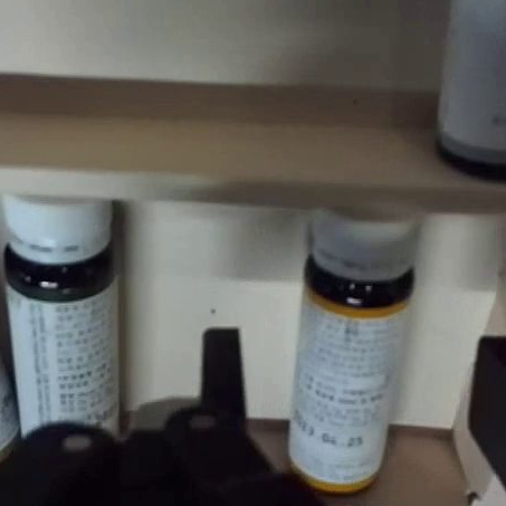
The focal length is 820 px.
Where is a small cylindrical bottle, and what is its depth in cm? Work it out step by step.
Position in the image: (361, 248)
Endpoints: (299, 348), (400, 360)
Size in the image = sqrt((400 - 299)^2 + (360 - 348)^2) = 102 px
True size ≈ 2.2 cm
Depth = focal length * true size / size in the image = 820 * 2.2 / 102 = 17.7 cm
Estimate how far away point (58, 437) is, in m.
0.116
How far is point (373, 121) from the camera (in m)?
0.169
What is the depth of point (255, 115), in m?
0.167
